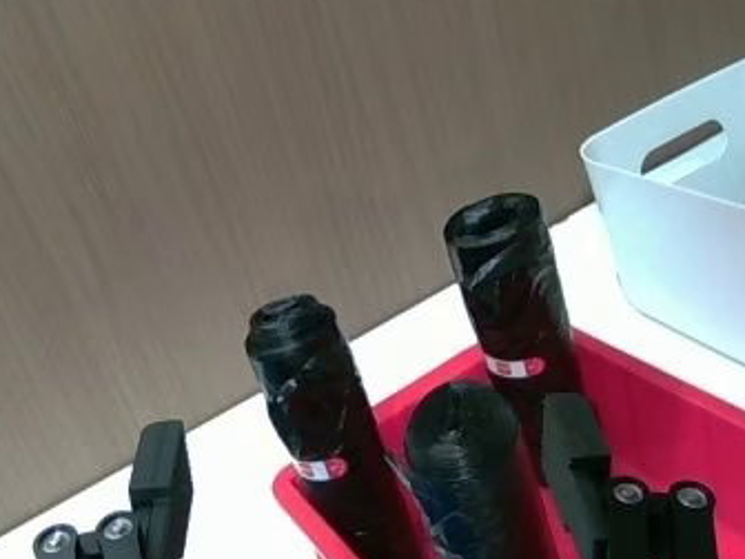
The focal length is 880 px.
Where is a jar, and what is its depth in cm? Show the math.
Location: (366, 484)
Endpoints: (295, 468), (380, 436)
Span in the image = sqrt((380 - 295)**2 + (468 - 436)**2) = 91 px
Physical span ~ 4.0 cm
Depth = focal length * physical span / span in the image = 880 * 4.0 / 91 = 38.7 cm
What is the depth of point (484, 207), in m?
0.402
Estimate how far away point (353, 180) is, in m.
0.621
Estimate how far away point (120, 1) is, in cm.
52.5
